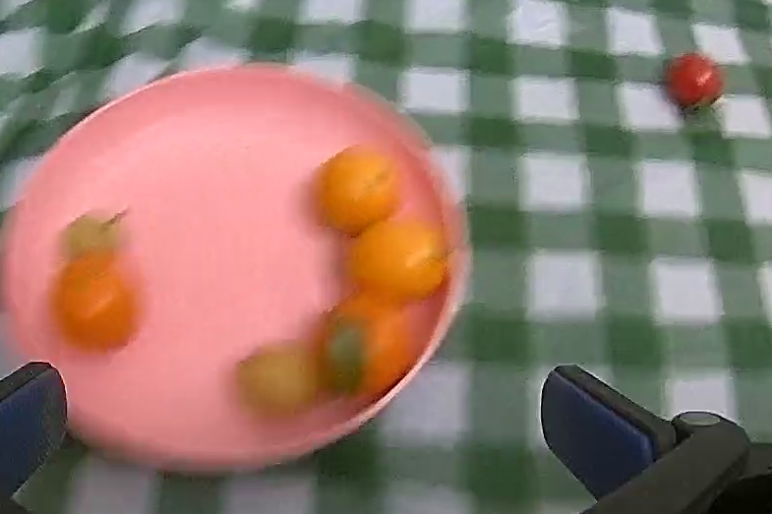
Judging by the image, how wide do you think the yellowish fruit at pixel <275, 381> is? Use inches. 1.2 in
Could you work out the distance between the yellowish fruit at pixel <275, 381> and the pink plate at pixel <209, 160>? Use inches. 5.0 in
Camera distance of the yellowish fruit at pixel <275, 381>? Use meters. 0.271 m
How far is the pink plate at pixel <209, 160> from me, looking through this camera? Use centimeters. 35.5 cm
